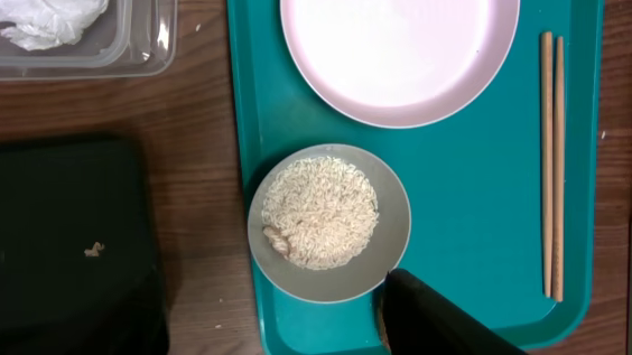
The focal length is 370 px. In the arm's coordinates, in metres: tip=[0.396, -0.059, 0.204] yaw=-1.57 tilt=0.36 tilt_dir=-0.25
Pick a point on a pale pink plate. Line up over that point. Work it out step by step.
Pale pink plate: at (399, 18)
Where the gripper would land: (250, 169)
Offset right in the picture ≈ 0.119 m
Offset up in the picture ≈ 0.122 m
Picture right, in the arm's axes = (cos(yaw), sin(yaw)) = (cos(-1.57), sin(-1.57)) = (0.001, -1.000)
Picture up, in the arm's axes = (-sin(yaw), cos(yaw)) = (1.000, 0.001)
Move = offset right * picture right + offset up * picture up = 0.119 * (0.001, -1.000) + 0.122 * (1.000, 0.001) = (0.122, -0.119) m
New position = tip + move = (0.396, -0.059) + (0.122, -0.119) = (0.518, -0.178) m
Distance to move = sqrt(0.122^2 + (-0.119)^2) = 0.170 m
Lined up before moving (within 0.02 m)? 0.170 >= 0.02, so no
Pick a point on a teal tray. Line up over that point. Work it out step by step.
Teal tray: at (464, 160)
Where the gripper would land: (250, 169)
Offset right in the picture ≈ 0.186 m
Offset up in the picture ≈ 0.006 m
Picture right, in the arm's axes = (cos(yaw), sin(yaw)) = (cos(-1.57), sin(-1.57)) = (0.001, -1.000)
Picture up, in the arm's axes = (-sin(yaw), cos(yaw)) = (1.000, 0.001)
Move = offset right * picture right + offset up * picture up = 0.186 * (0.001, -1.000) + 0.006 * (1.000, 0.001) = (0.006, -0.186) m
New position = tip + move = (0.396, -0.059) + (0.006, -0.186) = (0.402, -0.245) m
Distance to move = sqrt(0.006^2 + (-0.186)^2) = 0.186 m
Lined up before moving (within 0.02 m)? 0.186 >= 0.02, so no
